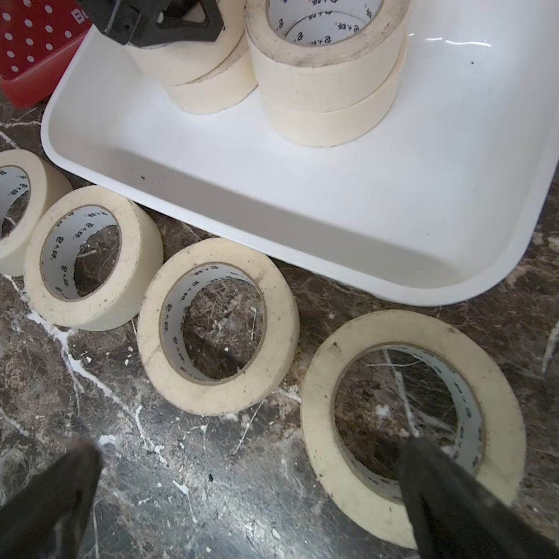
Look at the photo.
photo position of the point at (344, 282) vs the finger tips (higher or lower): Higher
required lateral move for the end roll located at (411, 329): Right
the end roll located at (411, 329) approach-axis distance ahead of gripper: 9.3 cm
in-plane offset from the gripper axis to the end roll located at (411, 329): Right 9.4 cm and down 2.2 cm
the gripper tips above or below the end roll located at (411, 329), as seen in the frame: Below
